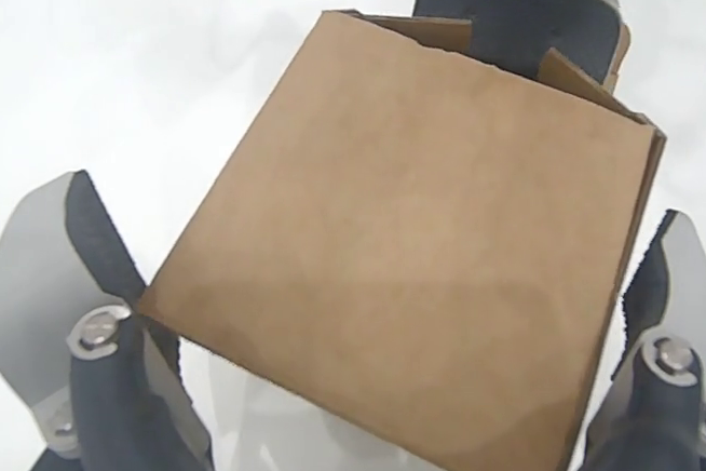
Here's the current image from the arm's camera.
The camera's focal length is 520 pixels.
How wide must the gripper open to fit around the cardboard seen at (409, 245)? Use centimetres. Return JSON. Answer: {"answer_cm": 7.6}
